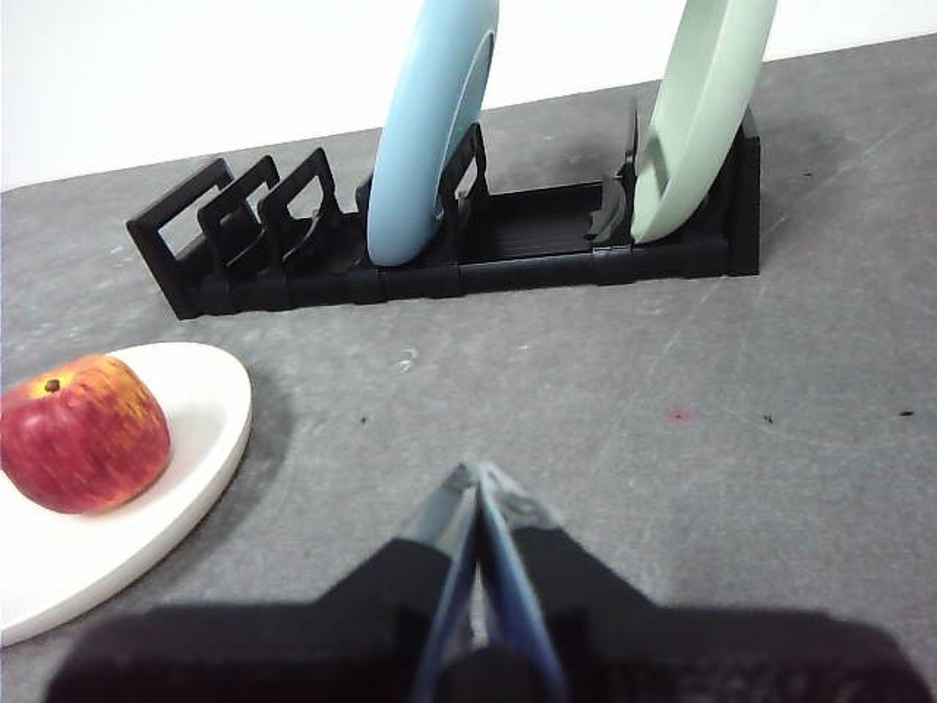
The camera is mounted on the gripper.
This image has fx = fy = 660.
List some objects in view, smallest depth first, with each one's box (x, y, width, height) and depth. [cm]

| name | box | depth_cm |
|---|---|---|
| white plate | [631, 0, 145, 243] | 29.2 |
| red apple | [0, 354, 170, 159] | 29.6 |
| white plate | [0, 343, 250, 303] | 30.3 |
| blue plate | [367, 0, 132, 267] | 33.8 |
| black dish rack | [127, 100, 633, 219] | 48.0 |

